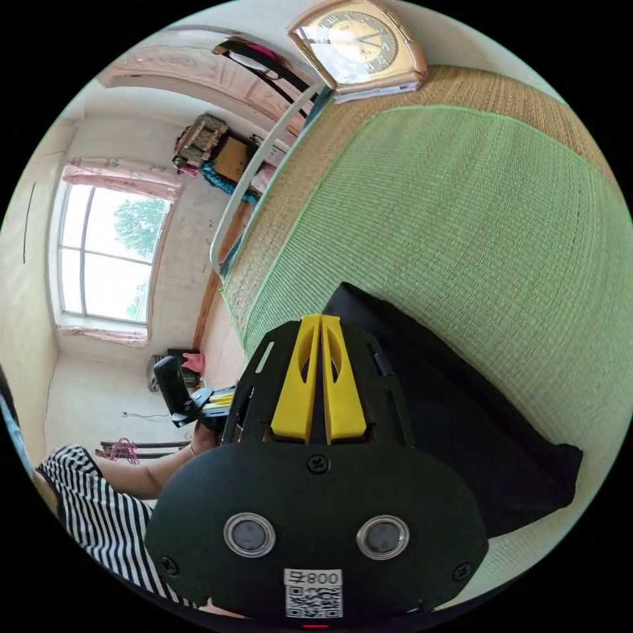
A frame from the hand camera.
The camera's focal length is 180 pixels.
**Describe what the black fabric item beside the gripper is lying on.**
The black fabric item is lying on the green woven mat.

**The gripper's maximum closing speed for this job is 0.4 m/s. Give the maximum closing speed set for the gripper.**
0.4 m/s

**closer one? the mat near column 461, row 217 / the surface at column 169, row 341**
the mat near column 461, row 217

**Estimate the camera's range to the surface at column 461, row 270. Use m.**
0.16 meters

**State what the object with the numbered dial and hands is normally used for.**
It is normally used for telling the time.

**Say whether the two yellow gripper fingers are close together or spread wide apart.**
The yellow fingers are close together.

